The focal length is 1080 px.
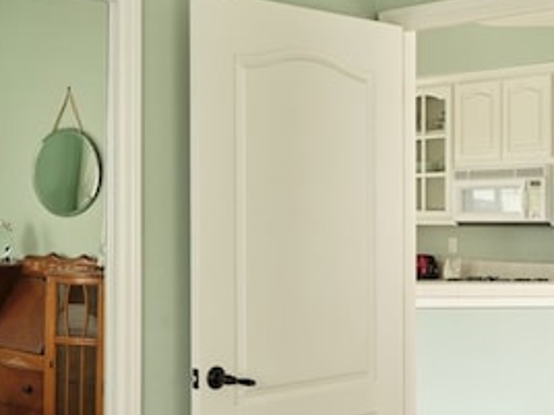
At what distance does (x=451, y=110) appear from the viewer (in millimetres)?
7559

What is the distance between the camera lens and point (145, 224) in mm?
3195

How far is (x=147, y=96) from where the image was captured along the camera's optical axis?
3204 millimetres

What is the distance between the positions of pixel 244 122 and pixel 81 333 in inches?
31.1

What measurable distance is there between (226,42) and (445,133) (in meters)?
4.59

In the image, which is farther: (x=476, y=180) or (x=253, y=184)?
(x=476, y=180)

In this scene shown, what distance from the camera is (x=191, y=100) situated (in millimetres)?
3148

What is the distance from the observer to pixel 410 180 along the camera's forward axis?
380 cm

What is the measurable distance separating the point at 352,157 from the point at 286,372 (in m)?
0.75

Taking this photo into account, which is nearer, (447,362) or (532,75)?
(447,362)

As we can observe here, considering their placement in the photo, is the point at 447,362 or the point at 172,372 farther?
the point at 447,362

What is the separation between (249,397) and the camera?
3.25 meters

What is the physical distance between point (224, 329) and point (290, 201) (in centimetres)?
47

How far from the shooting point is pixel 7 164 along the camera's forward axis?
9.56ft

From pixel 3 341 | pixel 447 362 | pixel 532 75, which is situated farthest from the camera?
pixel 532 75

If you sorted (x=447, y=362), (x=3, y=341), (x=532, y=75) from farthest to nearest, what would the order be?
(x=532, y=75), (x=447, y=362), (x=3, y=341)

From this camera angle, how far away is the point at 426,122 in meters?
7.76

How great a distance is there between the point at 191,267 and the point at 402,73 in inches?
44.1

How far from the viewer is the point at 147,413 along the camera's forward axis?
10.5 feet

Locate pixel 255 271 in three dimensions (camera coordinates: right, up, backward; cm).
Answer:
(-7, -20, -327)

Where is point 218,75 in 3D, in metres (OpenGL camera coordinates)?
(-0.17, 0.39, -3.19)

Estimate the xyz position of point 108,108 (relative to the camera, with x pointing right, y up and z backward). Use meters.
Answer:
(-0.49, 0.29, -3.13)

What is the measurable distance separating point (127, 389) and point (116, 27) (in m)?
1.05
